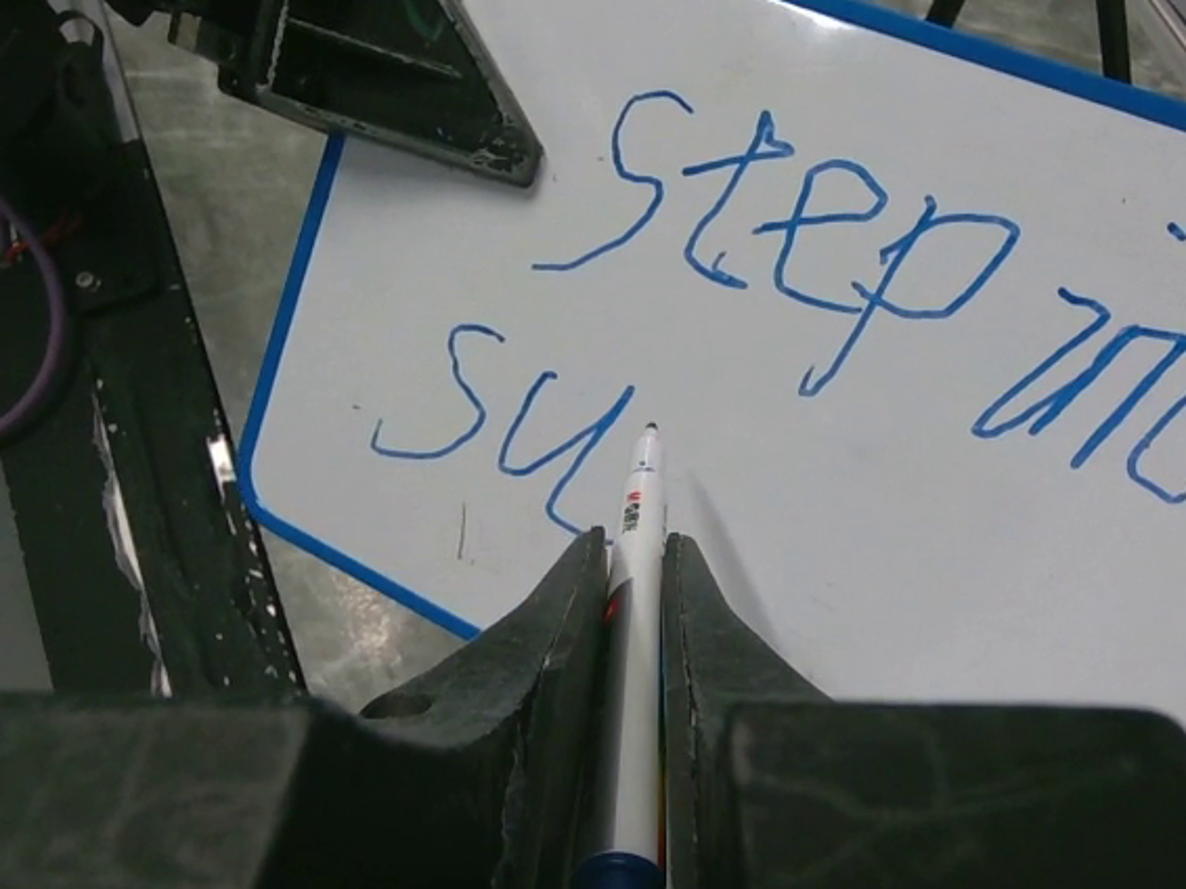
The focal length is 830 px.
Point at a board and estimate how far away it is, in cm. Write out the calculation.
Location: (954, 309)
Edge pixels: (763, 618), (865, 4)
Apparent size = sqrt((865 - 763)^2 + (618 - 4)^2) = 622 px
True size ≈ 16.4 cm
Distance from the camera = focal length * true size / apparent size = 830 * 16.4 / 622 = 21.9 cm
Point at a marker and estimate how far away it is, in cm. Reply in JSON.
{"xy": [619, 877], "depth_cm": 8.3}
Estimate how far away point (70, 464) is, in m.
0.47
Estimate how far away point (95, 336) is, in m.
0.49
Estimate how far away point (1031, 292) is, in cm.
20.5
